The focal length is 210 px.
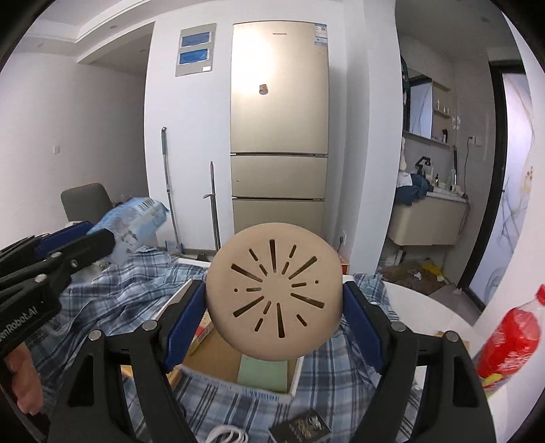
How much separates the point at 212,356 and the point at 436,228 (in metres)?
1.65

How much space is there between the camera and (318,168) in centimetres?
106.5

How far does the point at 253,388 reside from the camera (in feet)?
0.65

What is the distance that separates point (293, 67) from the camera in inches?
33.40

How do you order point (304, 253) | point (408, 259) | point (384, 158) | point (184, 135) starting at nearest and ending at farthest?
point (304, 253) < point (384, 158) < point (184, 135) < point (408, 259)

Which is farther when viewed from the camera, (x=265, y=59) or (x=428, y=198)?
(x=428, y=198)

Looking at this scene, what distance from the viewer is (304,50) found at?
0.80m

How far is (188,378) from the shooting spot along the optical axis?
23.0cm

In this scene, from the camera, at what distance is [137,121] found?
2.61m

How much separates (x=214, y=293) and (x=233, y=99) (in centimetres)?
110.0

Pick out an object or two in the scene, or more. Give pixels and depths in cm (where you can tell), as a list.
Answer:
- white cable (228, 436)
- blue plaid cloth (119, 300): 33.1 cm
- small black box (300, 426)
- red drink bottle (508, 337)
- bare white tabletop (433, 314): 33.3 cm

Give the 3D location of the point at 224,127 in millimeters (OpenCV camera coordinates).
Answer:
(-361, -765, 1446)

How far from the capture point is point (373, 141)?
105.4 centimetres

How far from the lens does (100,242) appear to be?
0.340 ft

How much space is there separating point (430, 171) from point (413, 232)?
659mm

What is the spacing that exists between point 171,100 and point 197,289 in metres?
1.83

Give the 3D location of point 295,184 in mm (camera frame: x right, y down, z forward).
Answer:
(126, -230, 1110)

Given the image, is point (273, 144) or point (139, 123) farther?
point (139, 123)
